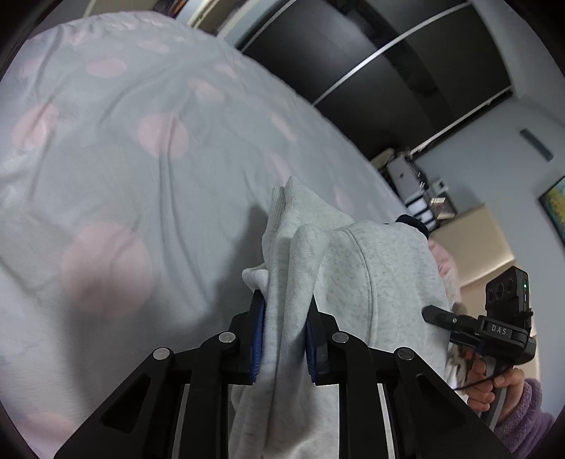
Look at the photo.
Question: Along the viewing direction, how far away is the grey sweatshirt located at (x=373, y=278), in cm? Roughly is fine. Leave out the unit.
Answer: 14

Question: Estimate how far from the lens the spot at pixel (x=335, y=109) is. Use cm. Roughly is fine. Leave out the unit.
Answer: 147

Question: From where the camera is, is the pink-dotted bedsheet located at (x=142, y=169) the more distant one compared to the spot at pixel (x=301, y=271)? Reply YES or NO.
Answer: YES

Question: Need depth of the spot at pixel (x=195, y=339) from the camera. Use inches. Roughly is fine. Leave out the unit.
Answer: 6

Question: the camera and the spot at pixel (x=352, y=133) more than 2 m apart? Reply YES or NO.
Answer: NO

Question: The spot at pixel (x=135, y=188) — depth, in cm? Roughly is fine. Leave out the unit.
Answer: 15

